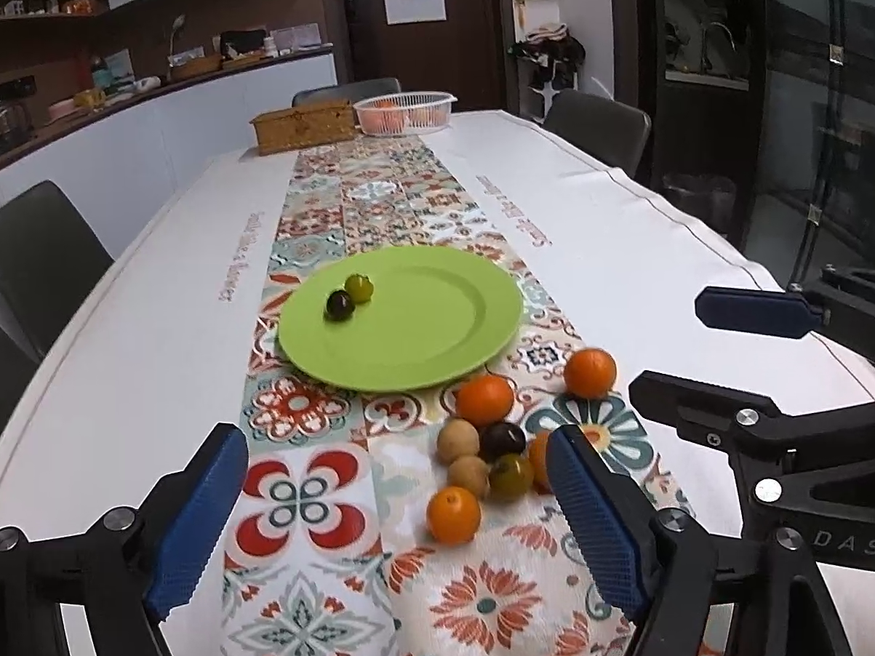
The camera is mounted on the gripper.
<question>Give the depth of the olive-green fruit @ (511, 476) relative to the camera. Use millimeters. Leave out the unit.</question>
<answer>242</answer>
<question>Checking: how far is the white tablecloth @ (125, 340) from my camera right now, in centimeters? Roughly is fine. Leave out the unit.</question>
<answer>45</answer>
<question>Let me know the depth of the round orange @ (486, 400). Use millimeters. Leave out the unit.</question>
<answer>284</answer>
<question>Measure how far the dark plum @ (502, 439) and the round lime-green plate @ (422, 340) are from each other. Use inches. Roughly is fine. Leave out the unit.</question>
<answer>5</answer>
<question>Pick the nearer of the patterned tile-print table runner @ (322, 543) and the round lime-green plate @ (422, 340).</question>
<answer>patterned tile-print table runner</answer>
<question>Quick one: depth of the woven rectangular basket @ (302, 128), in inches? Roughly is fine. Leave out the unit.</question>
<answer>41</answer>
